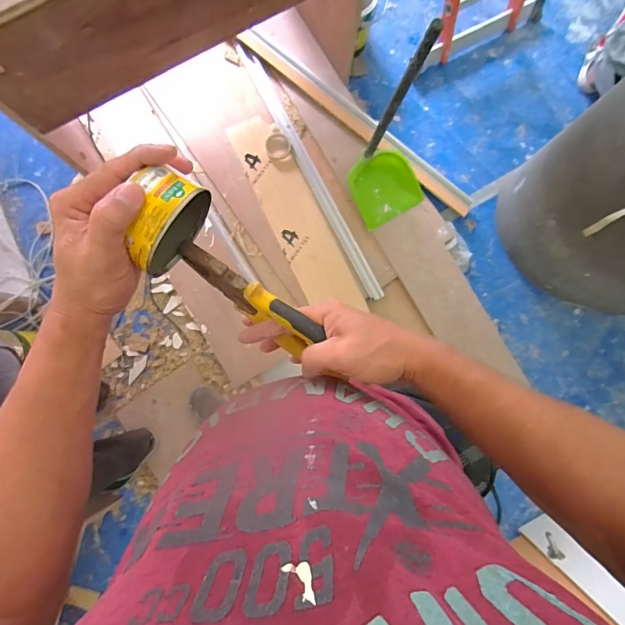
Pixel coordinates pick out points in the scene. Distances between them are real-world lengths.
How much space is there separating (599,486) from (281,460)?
226 millimetres

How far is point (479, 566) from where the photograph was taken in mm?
194

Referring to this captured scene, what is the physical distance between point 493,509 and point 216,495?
1.594ft

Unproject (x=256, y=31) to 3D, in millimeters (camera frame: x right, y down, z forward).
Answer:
(-187, -933, 1290)

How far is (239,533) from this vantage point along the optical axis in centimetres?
22.1

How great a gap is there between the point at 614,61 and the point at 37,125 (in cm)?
162.7

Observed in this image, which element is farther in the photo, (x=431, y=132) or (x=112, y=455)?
(x=431, y=132)

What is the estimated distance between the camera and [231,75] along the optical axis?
1.306m

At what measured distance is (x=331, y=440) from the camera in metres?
0.275

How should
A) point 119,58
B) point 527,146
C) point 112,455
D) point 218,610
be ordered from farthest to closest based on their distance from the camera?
1. point 527,146
2. point 112,455
3. point 119,58
4. point 218,610

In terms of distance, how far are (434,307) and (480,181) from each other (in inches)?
19.13

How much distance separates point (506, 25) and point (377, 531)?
174.9 centimetres

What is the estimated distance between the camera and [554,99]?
4.574 ft

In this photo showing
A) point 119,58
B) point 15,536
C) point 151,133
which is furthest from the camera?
point 151,133

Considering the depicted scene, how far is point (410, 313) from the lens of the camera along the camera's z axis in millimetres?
1278

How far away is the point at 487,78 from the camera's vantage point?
1407mm

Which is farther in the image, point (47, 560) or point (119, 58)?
point (119, 58)

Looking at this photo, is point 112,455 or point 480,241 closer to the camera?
point 112,455

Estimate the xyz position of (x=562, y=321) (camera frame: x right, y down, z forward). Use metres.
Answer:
(0.862, 0.032, 1.337)

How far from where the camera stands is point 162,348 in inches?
50.81

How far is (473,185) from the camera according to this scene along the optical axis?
1382mm

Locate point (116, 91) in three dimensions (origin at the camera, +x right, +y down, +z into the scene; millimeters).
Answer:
(-446, -503, 883)

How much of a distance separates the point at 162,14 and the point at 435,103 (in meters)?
0.970
